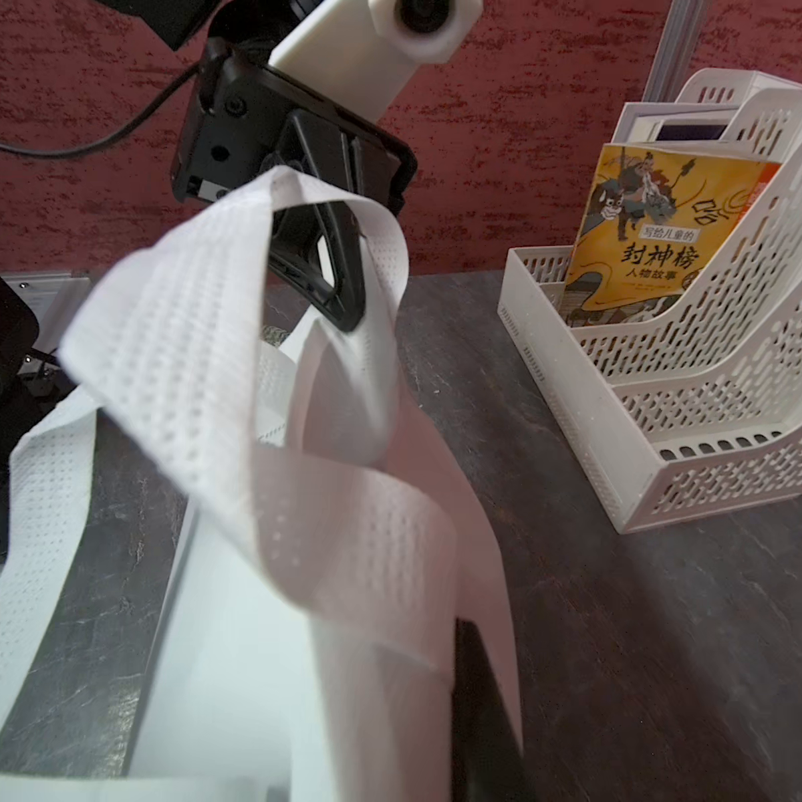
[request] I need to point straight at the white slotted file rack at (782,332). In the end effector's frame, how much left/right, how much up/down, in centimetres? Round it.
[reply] right: 30 cm and down: 4 cm
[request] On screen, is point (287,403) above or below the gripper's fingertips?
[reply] above
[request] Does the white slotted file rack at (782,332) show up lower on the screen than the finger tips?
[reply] no
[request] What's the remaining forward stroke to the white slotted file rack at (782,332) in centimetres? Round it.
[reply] 32 cm
